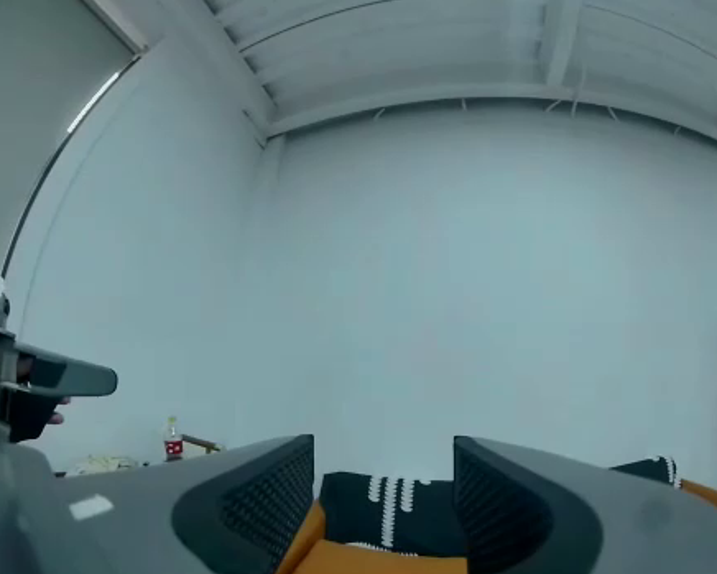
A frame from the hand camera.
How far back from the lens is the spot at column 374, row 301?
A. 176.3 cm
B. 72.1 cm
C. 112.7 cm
C. 112.7 cm
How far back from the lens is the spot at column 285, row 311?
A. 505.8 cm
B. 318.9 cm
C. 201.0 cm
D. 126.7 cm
D. 126.7 cm
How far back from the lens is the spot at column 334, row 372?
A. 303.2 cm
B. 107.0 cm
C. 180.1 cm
B. 107.0 cm
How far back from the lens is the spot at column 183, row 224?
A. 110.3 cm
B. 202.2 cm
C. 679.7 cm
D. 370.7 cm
A. 110.3 cm
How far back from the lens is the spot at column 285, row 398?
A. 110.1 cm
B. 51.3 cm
A. 110.1 cm
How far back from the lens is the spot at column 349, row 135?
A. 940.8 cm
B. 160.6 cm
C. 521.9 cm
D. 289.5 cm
B. 160.6 cm
